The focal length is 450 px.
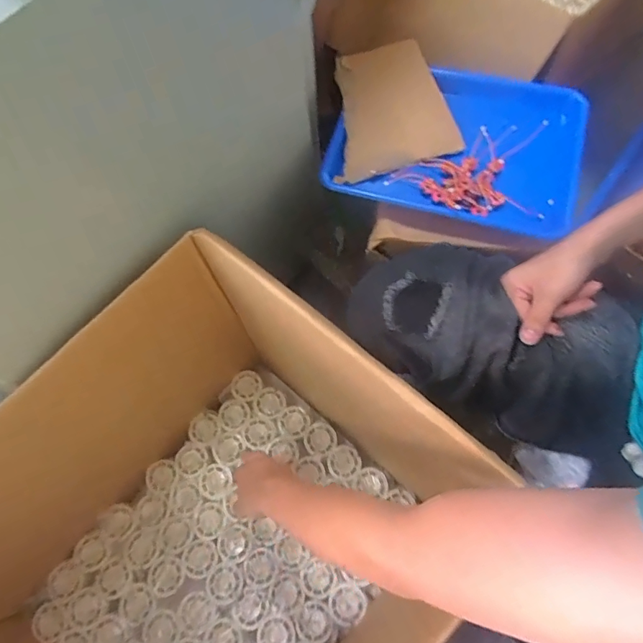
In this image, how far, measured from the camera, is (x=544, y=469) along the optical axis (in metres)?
0.55

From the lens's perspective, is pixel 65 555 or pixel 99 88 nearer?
pixel 99 88

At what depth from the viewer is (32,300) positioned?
1.381 feet

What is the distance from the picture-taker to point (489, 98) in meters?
0.65

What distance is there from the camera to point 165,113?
440mm

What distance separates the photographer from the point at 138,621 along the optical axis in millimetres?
680

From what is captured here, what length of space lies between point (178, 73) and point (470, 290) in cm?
37.1

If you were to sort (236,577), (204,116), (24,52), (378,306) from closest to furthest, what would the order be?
(24,52), (204,116), (378,306), (236,577)

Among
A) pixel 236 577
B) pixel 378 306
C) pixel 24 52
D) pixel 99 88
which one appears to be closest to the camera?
pixel 24 52

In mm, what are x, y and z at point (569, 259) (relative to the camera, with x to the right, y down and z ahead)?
(263, -66, 476)

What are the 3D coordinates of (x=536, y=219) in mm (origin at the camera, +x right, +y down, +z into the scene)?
(289, -138, 603)

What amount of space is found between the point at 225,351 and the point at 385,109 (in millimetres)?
442

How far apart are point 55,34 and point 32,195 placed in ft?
0.42

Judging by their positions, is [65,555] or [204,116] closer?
[204,116]

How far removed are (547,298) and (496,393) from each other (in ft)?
0.40

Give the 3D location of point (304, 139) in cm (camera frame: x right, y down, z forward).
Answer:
(-2.4, -25.6, 63.1)

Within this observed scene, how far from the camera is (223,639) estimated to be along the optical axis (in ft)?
2.17

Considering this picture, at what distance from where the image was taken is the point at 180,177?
503 millimetres

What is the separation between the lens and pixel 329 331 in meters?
0.43

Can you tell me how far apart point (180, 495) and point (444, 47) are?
91.8cm

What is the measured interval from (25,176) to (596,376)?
0.58 m

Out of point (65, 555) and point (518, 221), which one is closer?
point (518, 221)

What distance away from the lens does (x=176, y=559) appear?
711mm
